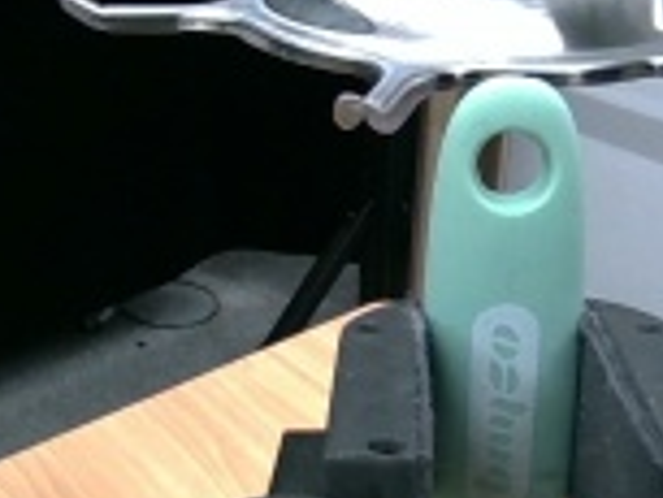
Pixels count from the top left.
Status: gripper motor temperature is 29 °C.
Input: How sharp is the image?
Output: Blurry and low resolution
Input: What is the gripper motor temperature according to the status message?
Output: The gripper motor temperature is 29 °C.
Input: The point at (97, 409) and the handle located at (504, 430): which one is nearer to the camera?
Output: The handle located at (504, 430)
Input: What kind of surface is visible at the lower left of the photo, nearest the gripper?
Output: A light wood-grain tabletop
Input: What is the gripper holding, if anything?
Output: It is holding a mint green handle with a round hole near its end.
